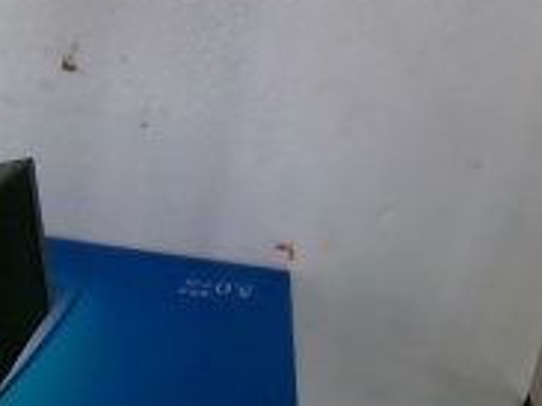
The depth of point (528, 268) is 13.0 inches.
The camera is separated from point (188, 214) by 12.6 inches.
Comparing point (345, 404) and point (312, 22), the more distant object is point (345, 404).
The estimated depth of point (451, 401) from the camera is 14.1 inches.
The distance from the camera to point (368, 205) is 12.5 inches.
Point (448, 170) appears at a camera distance of 12.3 inches.
